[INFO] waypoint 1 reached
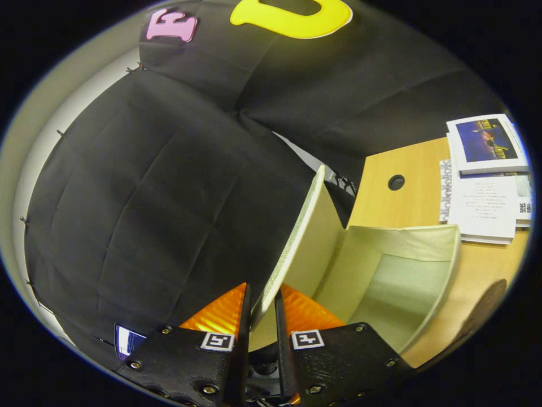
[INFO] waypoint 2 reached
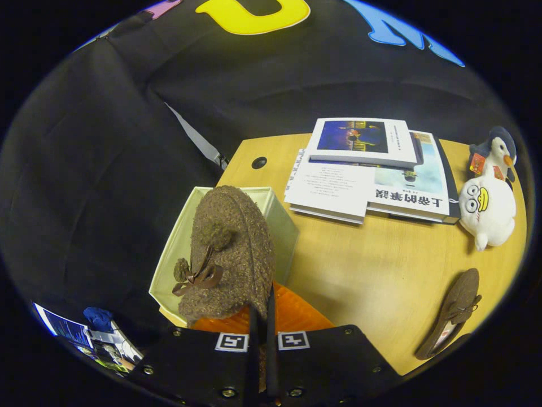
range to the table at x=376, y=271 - 28.9 cm.
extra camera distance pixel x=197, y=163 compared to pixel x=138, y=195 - 25.3 cm.
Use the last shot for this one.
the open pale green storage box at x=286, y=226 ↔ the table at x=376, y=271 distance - 20.4 cm.
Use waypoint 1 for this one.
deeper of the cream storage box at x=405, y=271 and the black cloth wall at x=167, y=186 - The black cloth wall.
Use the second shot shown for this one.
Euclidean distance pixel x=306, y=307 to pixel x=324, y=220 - 32.6 cm.
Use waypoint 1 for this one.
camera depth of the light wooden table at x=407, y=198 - 40.1 cm.
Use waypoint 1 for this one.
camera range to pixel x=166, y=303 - 60.0 cm.
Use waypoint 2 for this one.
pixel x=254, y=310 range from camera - 9.1 cm.
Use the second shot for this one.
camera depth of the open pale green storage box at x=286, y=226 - 32.8 cm.
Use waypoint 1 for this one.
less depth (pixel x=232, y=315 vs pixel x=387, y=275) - Pixel x=232, y=315.
